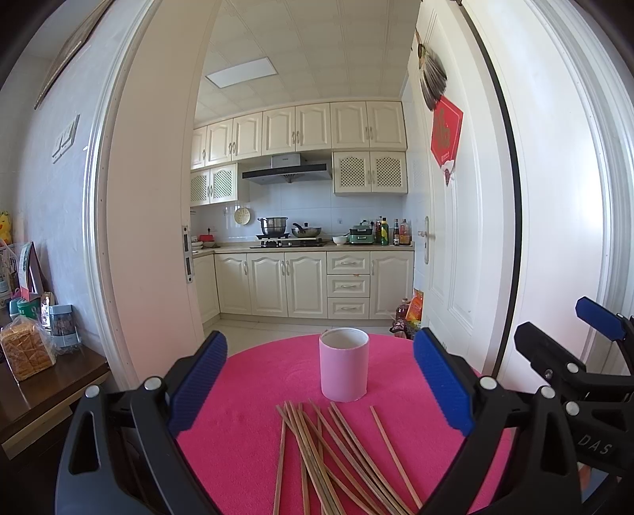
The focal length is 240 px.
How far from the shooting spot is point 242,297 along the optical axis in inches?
96.75

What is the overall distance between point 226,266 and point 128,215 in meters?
2.178

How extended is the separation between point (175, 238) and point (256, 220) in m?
2.392

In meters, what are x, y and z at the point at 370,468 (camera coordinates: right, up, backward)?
(0.060, -0.240, -0.209)

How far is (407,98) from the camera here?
172.4 cm

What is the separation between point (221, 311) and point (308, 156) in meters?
1.922

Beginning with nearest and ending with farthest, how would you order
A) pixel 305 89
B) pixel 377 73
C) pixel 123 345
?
pixel 123 345, pixel 377 73, pixel 305 89

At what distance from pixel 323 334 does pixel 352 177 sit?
85.93 inches

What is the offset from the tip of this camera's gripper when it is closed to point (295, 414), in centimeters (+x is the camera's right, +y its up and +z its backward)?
(-3.5, -18.0, -17.1)

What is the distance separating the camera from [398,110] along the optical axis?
2.009m

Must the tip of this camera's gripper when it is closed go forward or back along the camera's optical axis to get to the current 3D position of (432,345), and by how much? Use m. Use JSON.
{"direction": "back", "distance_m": 0.038}

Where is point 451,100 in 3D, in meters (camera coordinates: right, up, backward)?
(0.466, 0.580, -0.617)

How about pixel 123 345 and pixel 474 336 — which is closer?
pixel 123 345

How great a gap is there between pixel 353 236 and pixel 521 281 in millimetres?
1921

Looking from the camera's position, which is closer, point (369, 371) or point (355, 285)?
point (369, 371)

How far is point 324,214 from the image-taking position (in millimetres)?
2644

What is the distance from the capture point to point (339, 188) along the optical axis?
92.73 inches

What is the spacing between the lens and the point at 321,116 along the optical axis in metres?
2.145

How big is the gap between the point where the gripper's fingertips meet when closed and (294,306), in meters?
2.299

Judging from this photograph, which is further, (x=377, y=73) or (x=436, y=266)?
(x=377, y=73)

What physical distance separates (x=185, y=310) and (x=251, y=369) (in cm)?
21.8

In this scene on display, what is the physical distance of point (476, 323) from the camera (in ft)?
1.901

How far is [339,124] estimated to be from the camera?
213.7 cm

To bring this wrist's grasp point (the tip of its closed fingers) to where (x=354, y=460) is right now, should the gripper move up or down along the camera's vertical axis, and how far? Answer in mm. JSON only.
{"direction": "down", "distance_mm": 201}

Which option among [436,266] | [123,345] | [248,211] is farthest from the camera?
[248,211]

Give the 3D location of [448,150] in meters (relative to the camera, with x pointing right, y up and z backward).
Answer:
(0.483, 0.428, -0.743)

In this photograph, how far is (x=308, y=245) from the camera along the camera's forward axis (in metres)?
2.421
